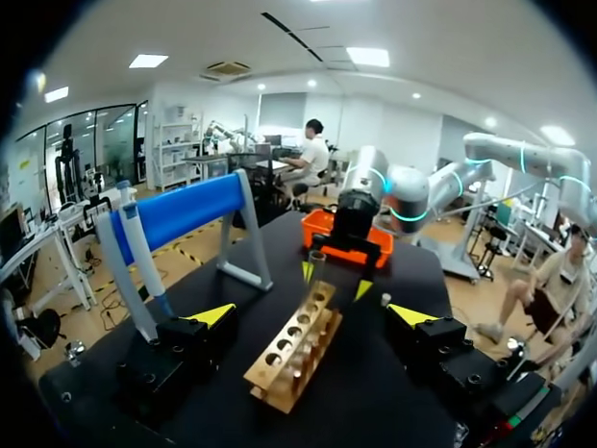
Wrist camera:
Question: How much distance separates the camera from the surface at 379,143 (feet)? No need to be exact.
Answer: 15 feet

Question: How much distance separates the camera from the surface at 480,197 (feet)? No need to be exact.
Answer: 5 feet

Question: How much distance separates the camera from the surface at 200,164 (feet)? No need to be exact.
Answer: 15 feet

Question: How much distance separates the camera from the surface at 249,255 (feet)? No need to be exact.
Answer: 2 feet

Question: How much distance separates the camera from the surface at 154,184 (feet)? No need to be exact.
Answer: 12 feet

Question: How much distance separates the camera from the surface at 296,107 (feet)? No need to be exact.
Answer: 17 feet

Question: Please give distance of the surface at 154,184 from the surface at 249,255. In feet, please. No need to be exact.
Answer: 15 feet

